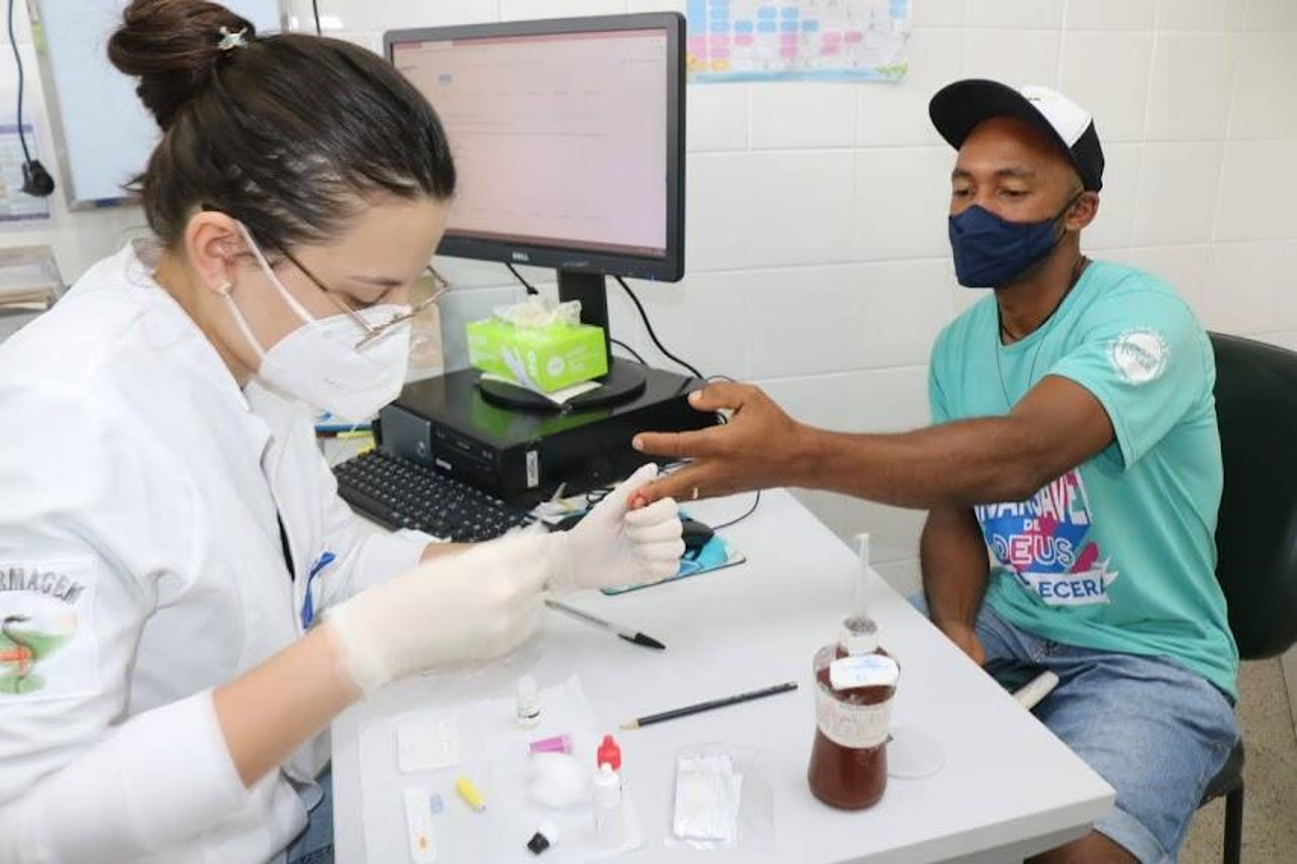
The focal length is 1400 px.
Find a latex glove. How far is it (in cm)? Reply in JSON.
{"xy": [446, 612], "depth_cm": 110.6}
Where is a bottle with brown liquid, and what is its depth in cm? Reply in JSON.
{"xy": [852, 718], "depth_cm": 106.1}
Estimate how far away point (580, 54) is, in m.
1.57
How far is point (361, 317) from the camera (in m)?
1.20
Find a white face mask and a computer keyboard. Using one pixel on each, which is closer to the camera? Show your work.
White face mask: at (332, 355), depth ≈ 120.6 cm
Computer keyboard: at (423, 499), depth ≈ 156.4 cm
Comparison: 120.6 < 156.4
Closer to the camera: white face mask
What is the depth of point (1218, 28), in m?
2.10
